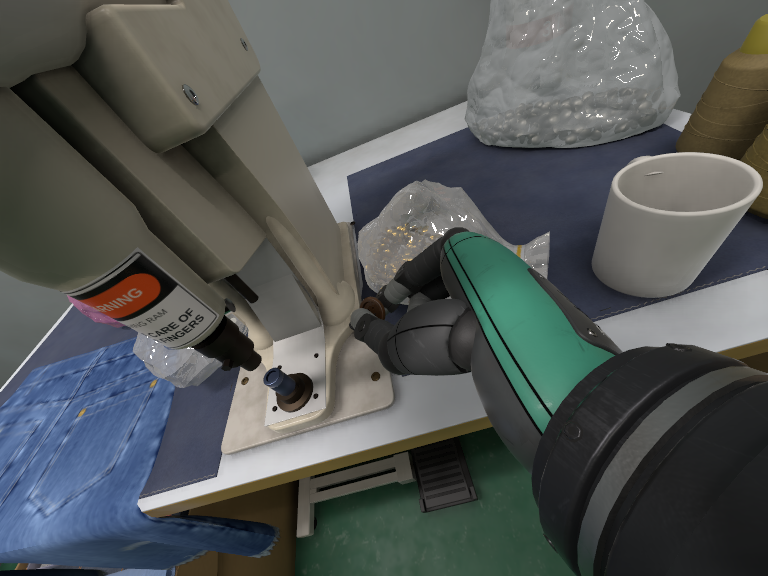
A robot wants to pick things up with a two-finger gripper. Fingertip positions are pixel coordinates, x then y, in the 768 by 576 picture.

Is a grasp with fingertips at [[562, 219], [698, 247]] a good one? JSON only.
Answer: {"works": false, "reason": "finger_hits_object"}

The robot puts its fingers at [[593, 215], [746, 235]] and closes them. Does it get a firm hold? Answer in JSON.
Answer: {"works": true}

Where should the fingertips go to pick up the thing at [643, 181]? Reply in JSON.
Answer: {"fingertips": [[598, 205], [748, 225]]}

